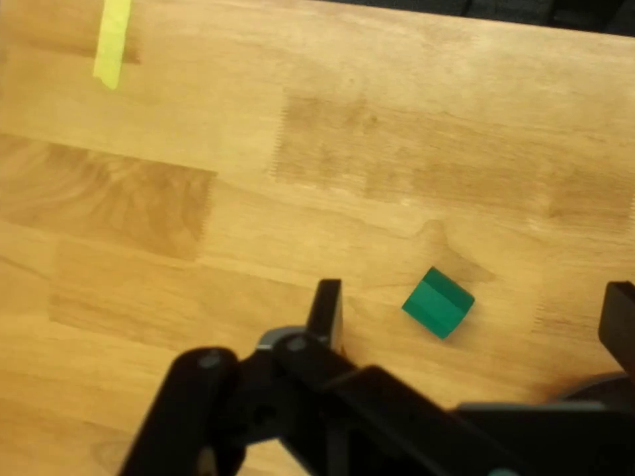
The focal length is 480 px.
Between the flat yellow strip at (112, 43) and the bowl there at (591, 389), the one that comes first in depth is the bowl there.
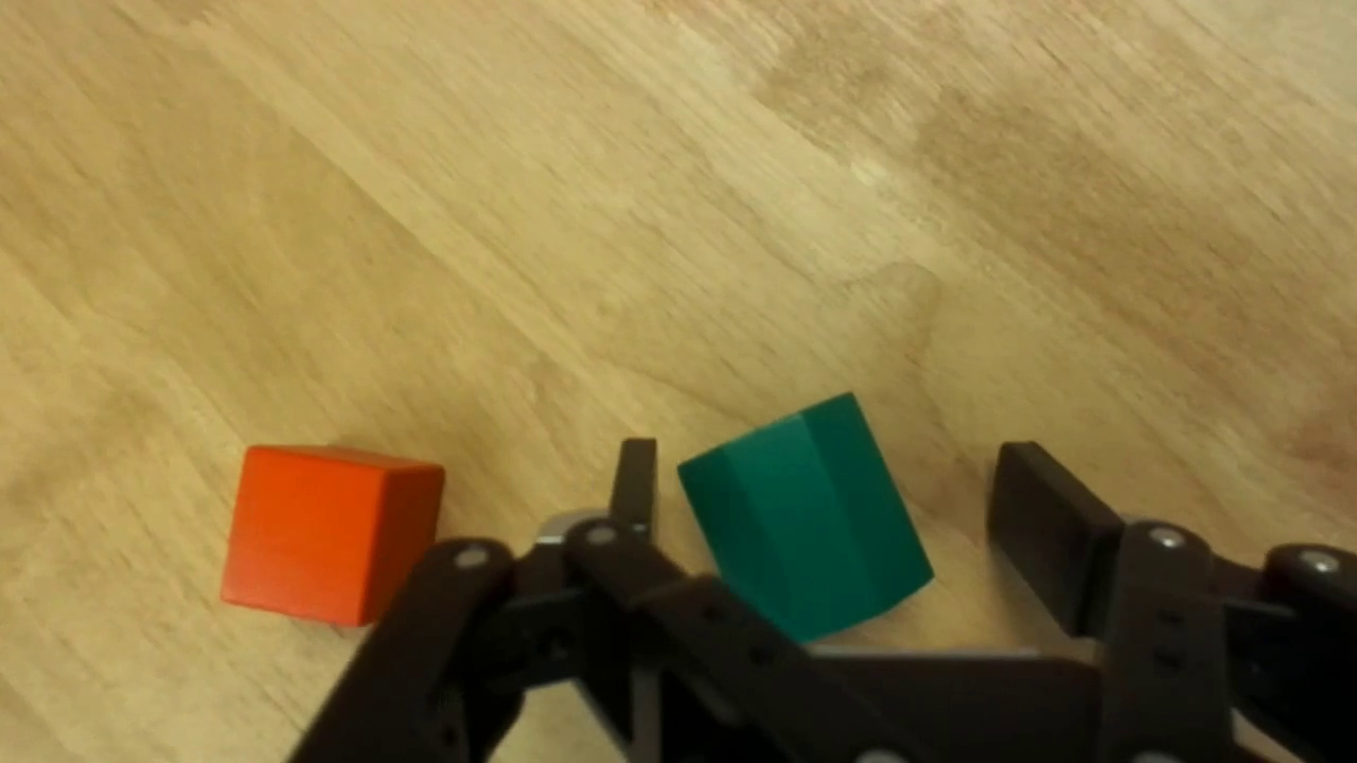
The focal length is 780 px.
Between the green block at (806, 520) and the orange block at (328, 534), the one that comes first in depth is the green block.
